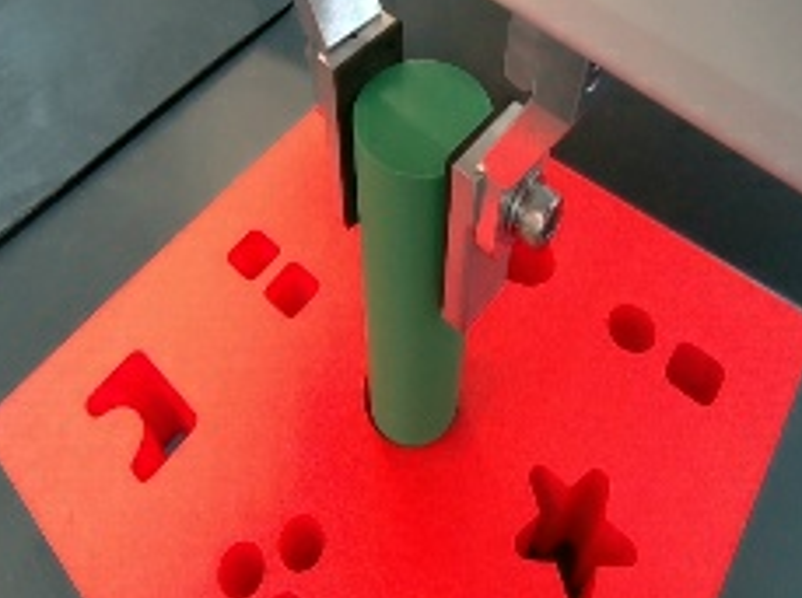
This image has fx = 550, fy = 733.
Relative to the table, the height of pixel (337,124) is 13.5 cm.
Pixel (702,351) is 4.7 cm above the table.
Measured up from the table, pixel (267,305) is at 4.6 cm.
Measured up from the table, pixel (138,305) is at 4.6 cm.
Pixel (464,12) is 0.0 cm above the table.
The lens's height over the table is 21.9 cm.
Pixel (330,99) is 13.9 cm above the table.
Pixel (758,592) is 0.0 cm above the table.
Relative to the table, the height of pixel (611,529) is 4.7 cm.
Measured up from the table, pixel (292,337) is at 4.7 cm.
